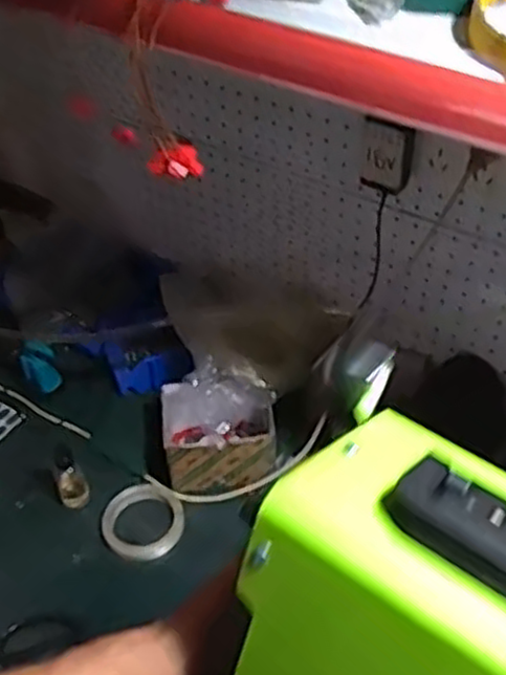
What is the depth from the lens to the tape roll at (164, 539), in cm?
96.3
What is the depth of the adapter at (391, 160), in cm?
82.2
